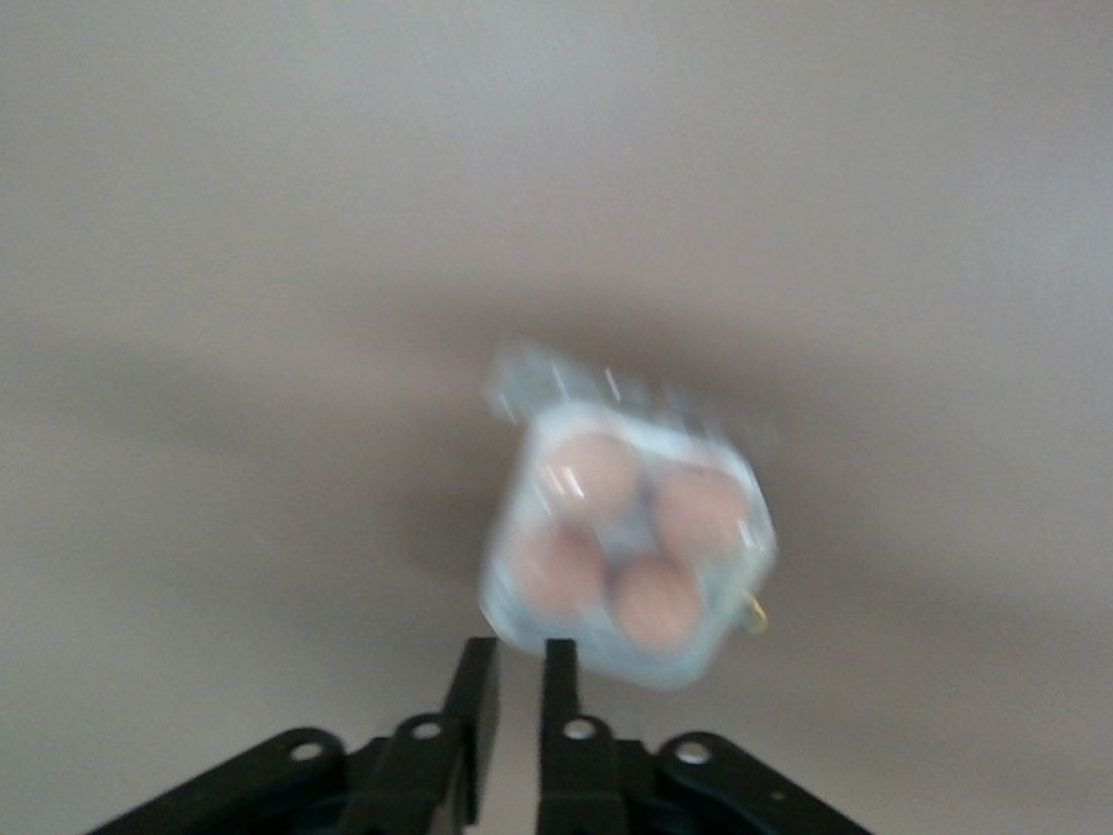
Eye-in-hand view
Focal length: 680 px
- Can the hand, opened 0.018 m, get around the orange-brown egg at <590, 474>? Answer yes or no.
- No
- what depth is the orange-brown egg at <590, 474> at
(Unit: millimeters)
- 273 mm
